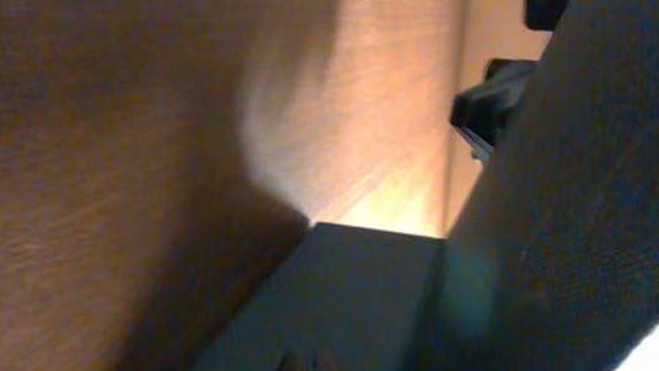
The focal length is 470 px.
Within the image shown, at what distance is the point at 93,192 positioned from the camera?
135 mm

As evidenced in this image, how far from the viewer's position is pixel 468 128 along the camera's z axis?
0.229m

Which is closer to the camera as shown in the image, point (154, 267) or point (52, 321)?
point (52, 321)

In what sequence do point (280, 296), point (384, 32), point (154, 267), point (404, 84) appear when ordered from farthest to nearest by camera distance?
point (404, 84) > point (384, 32) > point (280, 296) > point (154, 267)

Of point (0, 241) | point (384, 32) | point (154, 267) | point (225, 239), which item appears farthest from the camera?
point (384, 32)

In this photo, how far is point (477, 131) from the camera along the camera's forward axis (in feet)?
0.760

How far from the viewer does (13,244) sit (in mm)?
114

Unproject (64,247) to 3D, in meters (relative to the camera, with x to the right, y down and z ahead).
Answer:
(-0.074, 0.017, 0.127)

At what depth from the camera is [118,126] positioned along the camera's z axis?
141mm

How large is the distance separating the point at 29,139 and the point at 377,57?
29.5 centimetres

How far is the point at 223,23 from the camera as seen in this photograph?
0.184 metres

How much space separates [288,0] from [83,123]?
0.134 metres

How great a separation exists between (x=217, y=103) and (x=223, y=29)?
29 mm

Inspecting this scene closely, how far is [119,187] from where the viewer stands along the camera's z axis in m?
0.144

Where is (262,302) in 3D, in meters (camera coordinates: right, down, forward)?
(-0.033, 0.057, 0.226)

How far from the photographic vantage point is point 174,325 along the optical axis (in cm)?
17.7

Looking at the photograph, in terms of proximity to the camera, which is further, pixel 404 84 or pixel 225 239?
pixel 404 84

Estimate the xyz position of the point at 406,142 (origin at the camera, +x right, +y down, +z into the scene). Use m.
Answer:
(0.081, -0.045, 0.505)

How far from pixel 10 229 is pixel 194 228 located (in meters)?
0.074

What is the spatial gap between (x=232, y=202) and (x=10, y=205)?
0.100 m

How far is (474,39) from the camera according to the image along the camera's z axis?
2.670ft

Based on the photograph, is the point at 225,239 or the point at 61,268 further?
the point at 225,239

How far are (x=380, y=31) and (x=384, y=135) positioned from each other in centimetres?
9.2
